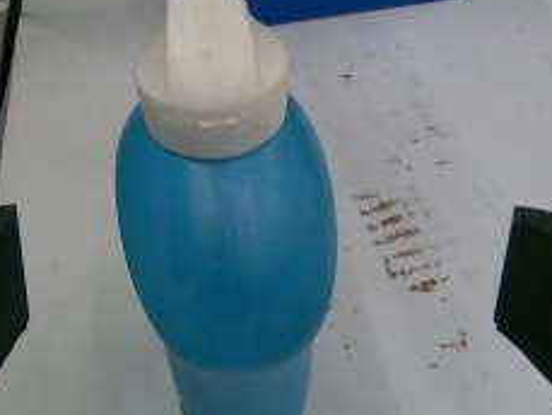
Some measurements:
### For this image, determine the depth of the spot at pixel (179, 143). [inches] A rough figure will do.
Depth: 4in.

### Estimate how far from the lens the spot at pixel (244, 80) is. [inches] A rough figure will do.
It's 4in away.

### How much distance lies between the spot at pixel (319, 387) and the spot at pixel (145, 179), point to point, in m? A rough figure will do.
~0.18m

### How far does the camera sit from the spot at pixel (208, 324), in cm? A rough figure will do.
I'd estimate 11cm.

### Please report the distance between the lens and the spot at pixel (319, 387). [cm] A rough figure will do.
26cm or so.

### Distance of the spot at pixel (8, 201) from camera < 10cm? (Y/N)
N

